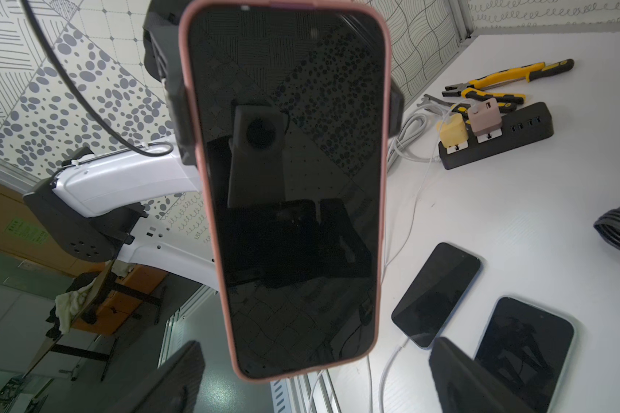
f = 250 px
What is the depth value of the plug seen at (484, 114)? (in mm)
397
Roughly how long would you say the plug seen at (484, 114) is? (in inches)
2.4
